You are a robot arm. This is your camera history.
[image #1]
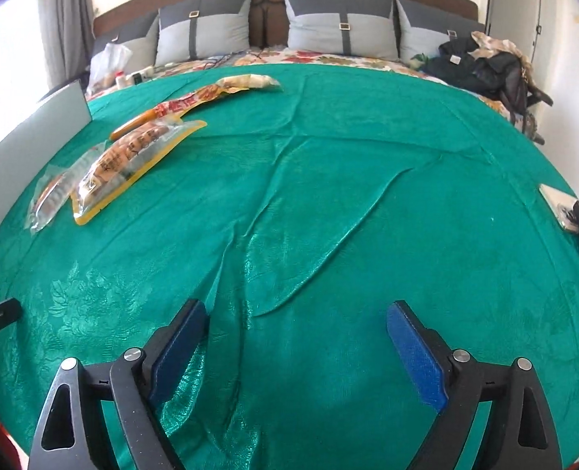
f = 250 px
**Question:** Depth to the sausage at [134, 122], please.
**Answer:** ~24.2 centimetres

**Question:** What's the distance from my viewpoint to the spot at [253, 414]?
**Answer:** ~8.6 centimetres

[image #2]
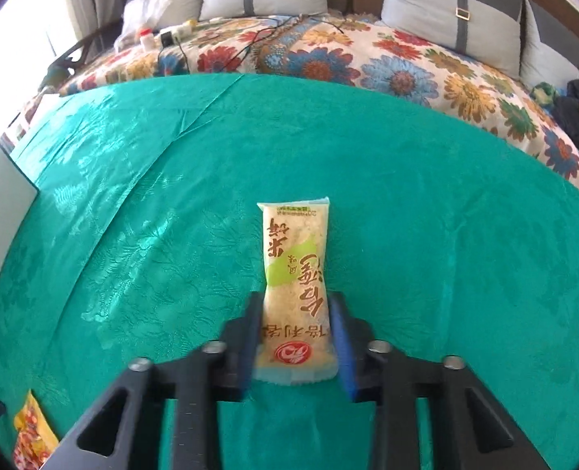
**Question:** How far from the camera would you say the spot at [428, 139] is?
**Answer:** ~18.0 centimetres

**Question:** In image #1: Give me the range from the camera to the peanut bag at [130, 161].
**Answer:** ~18.7 centimetres

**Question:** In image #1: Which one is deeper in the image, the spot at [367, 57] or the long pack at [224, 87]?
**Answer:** the spot at [367, 57]

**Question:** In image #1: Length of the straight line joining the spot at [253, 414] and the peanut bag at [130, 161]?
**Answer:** ~21.6 centimetres

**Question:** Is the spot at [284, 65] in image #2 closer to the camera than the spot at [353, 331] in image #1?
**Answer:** nope

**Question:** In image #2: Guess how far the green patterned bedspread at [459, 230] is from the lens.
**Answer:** ~13.6 centimetres

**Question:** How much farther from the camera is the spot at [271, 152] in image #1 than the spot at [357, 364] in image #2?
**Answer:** 13.8 centimetres

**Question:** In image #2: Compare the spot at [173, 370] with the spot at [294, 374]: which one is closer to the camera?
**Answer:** the spot at [173, 370]

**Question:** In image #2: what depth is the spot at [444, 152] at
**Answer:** ~17.2 centimetres

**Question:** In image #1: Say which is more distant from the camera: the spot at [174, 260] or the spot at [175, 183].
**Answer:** the spot at [175, 183]

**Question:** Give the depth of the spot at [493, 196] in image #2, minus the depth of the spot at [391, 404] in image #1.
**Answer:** 6.2 centimetres

